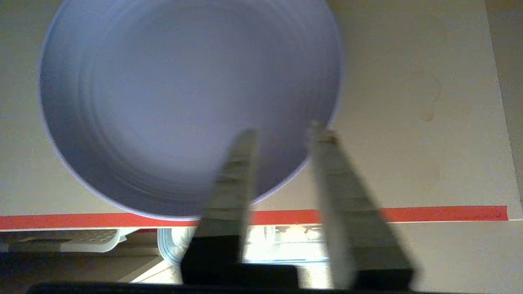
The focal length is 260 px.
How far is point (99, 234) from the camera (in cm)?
42.8
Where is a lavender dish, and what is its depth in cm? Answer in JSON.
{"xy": [183, 102], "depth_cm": 19.7}
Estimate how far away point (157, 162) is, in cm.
18.7
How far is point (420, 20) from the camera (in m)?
0.204
